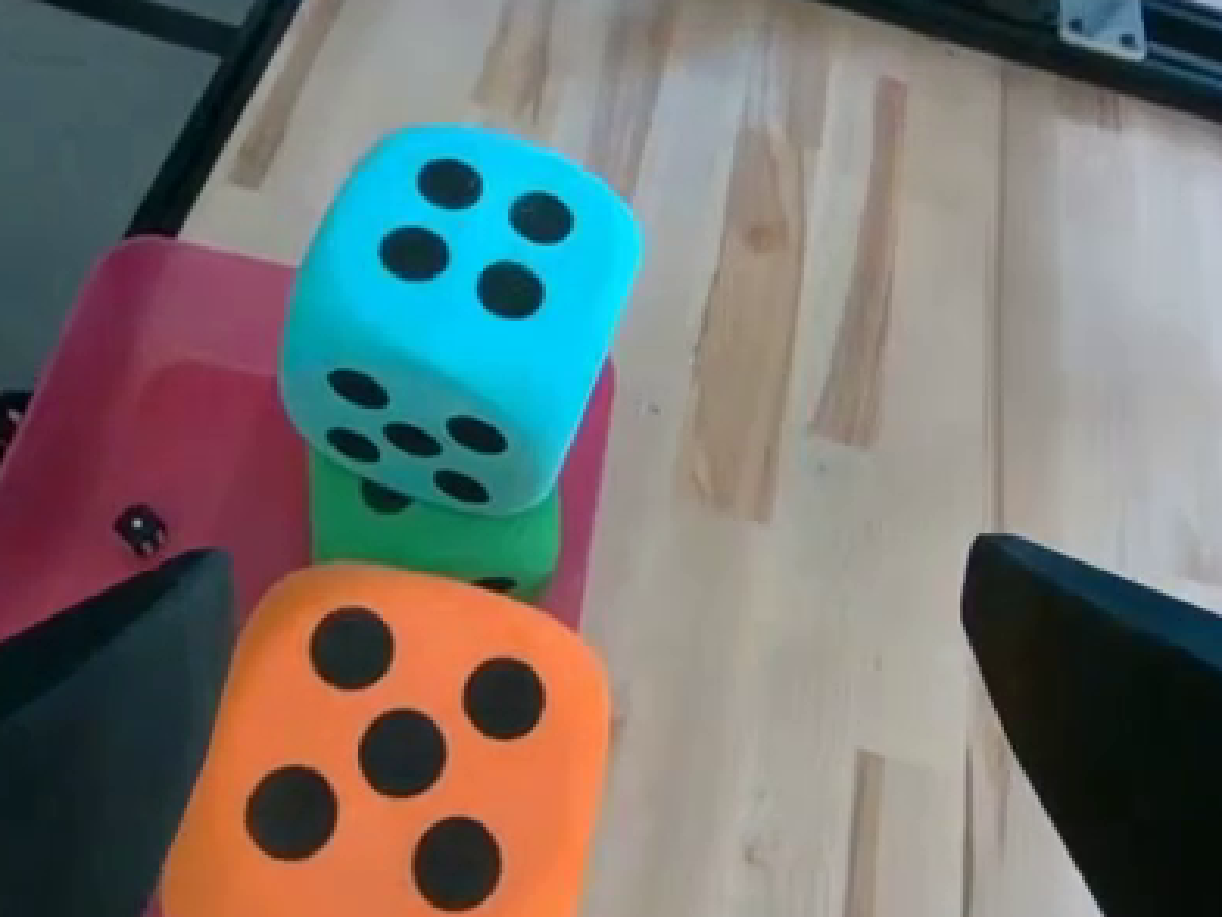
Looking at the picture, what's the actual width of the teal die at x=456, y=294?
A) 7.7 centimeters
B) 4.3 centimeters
A
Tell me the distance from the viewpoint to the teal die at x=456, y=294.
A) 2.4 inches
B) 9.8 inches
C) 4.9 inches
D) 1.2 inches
B
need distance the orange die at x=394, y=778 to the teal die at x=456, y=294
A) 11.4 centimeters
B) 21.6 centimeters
A
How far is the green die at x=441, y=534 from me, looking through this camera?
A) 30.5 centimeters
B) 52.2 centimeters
A
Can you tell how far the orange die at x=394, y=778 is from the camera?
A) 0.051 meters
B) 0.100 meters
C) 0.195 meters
C
